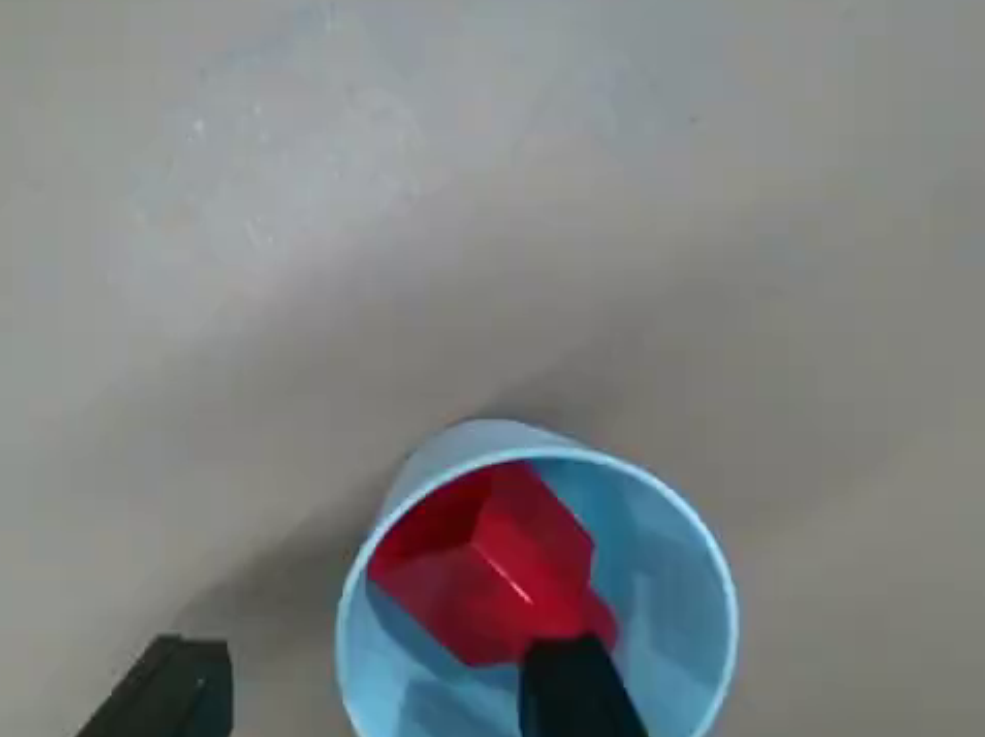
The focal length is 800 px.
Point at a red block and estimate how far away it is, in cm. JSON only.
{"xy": [488, 562], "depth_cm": 15.8}
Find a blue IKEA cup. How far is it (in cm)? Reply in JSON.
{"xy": [436, 719], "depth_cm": 17.3}
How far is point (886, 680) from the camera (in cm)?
24.6
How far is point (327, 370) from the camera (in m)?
0.22
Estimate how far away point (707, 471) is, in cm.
23.1
